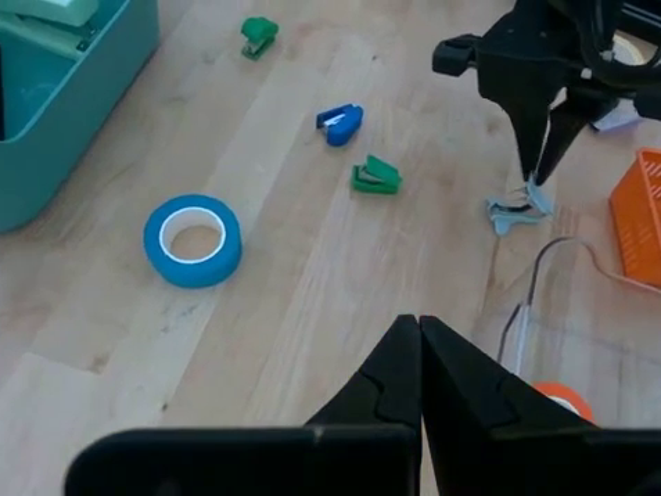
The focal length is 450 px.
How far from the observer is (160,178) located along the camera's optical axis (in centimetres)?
35.4

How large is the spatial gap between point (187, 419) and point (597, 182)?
400 mm

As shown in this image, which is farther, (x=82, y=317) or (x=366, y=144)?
(x=366, y=144)

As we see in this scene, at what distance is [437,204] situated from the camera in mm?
372

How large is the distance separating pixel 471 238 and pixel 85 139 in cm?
30.2

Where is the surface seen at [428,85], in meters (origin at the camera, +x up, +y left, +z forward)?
(0.157, -0.096, 0.427)

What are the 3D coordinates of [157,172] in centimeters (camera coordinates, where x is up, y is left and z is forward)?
(5.7, 13.1, 35.5)

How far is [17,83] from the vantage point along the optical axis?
371 millimetres

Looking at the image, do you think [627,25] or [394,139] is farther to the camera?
[627,25]

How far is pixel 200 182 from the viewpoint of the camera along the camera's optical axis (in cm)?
35.6

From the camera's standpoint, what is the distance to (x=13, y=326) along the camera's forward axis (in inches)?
11.79

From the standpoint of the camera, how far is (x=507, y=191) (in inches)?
15.21

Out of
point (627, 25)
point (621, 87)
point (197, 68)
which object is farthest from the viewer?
point (627, 25)

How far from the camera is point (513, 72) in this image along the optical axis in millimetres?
248

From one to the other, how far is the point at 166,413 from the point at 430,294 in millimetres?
197

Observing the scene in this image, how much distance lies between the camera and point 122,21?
12.77 inches

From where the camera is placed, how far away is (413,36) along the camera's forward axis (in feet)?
1.479

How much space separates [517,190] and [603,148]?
11.9 centimetres

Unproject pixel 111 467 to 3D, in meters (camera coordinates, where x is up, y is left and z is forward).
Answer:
(-0.018, 0.018, 0.038)

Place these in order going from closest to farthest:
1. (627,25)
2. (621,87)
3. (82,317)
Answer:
1. (621,87)
2. (82,317)
3. (627,25)

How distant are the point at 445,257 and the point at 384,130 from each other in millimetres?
127

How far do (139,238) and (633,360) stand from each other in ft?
1.280

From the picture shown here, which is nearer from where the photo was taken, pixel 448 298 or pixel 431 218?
pixel 448 298
